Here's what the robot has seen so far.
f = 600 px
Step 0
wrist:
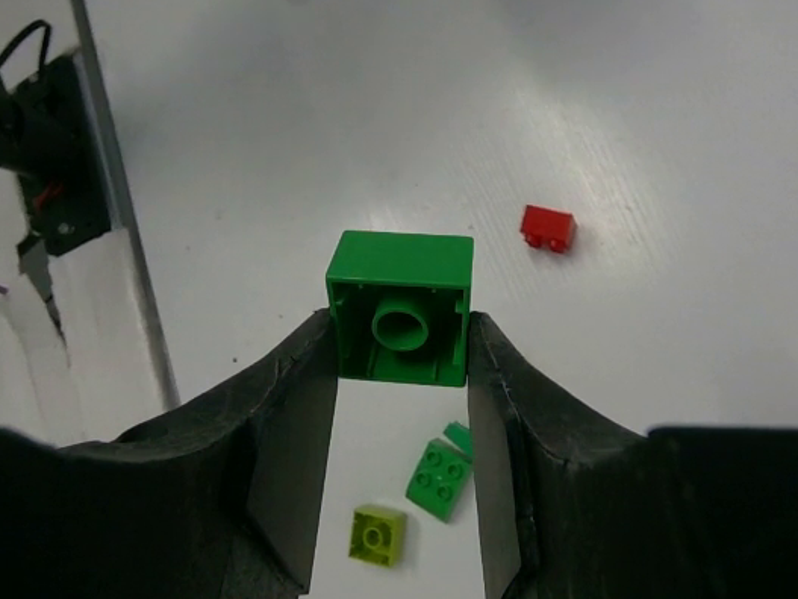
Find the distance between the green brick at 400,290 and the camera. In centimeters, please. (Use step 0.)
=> 13.6 cm
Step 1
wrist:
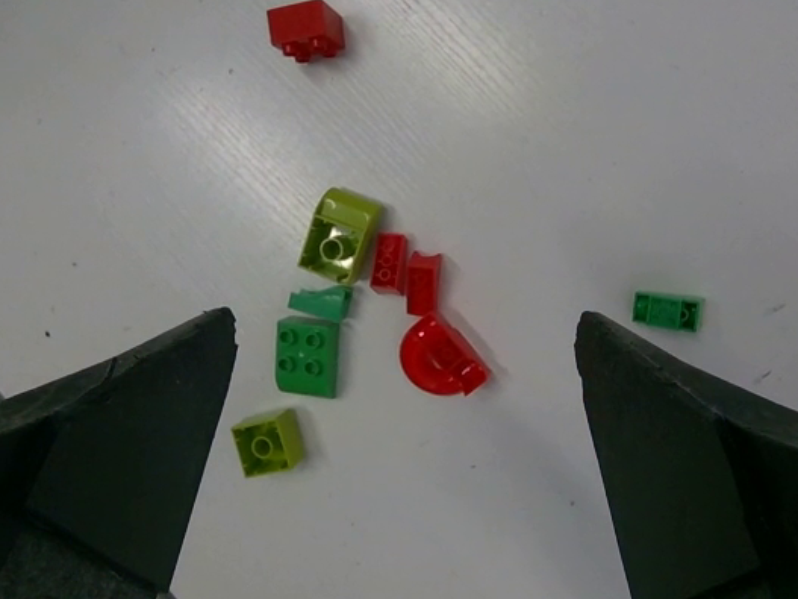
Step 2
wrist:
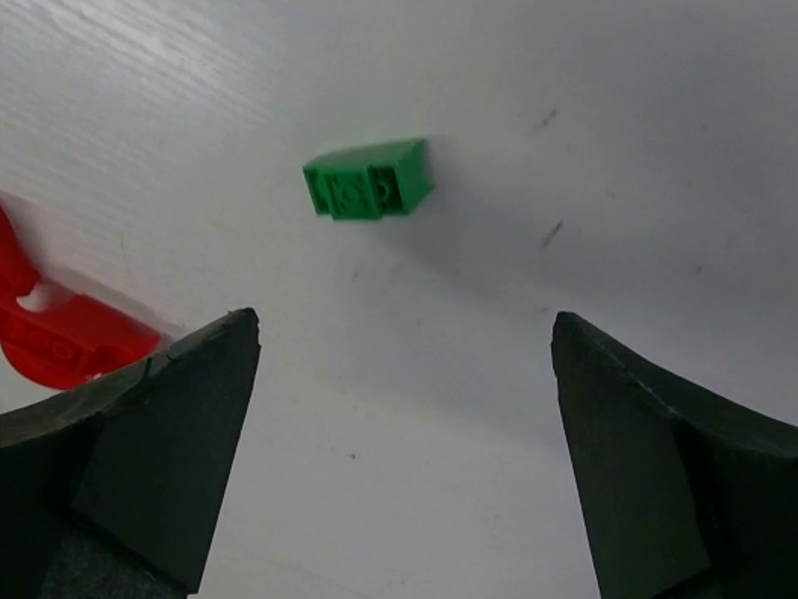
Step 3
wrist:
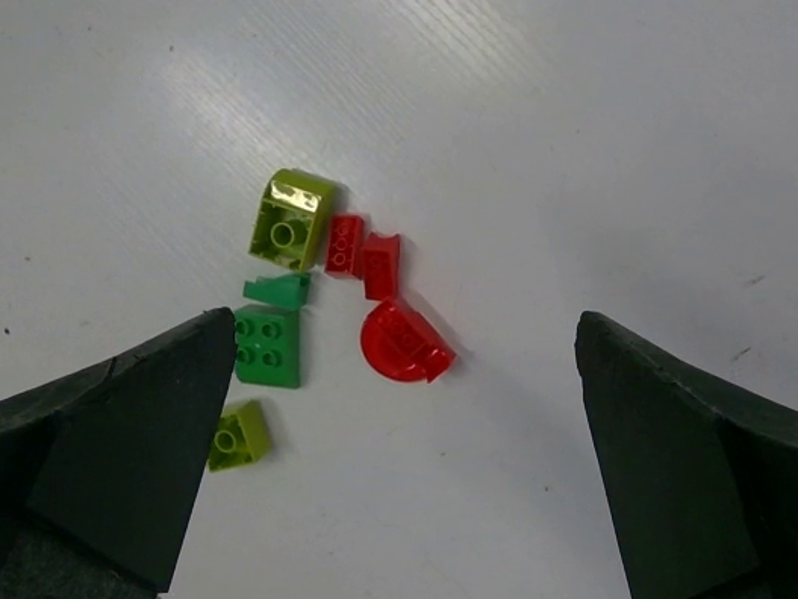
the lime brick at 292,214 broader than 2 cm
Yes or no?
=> Yes
